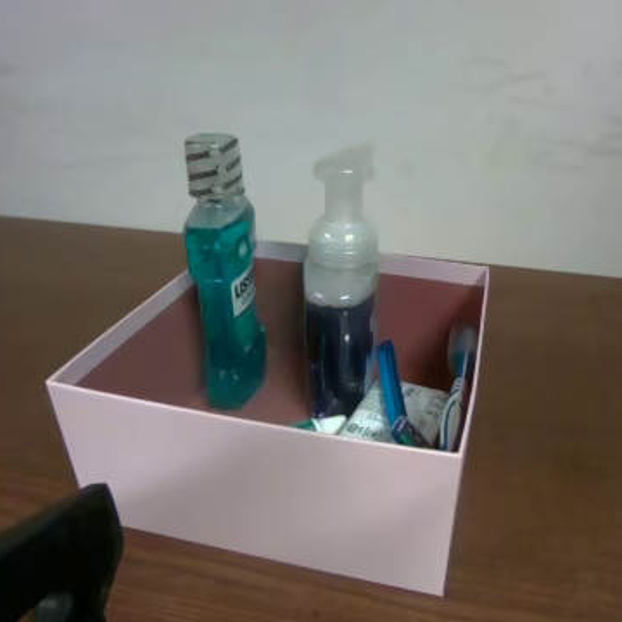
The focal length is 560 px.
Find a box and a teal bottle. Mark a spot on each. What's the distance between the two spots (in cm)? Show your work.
Box: pixel (330, 503), depth ≈ 25.1 cm
Teal bottle: pixel (218, 232), depth ≈ 32.4 cm
Difference across the image ≈ 15.0 cm
Depth difference = 32.4 - 25.1 = 7.3 cm
Total distance = √(difference across the image² + depth difference²) = √(15.0² + 7.3²) = 16.7 cm
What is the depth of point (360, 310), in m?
0.339
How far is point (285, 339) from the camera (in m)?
0.444
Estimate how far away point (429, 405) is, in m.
0.356
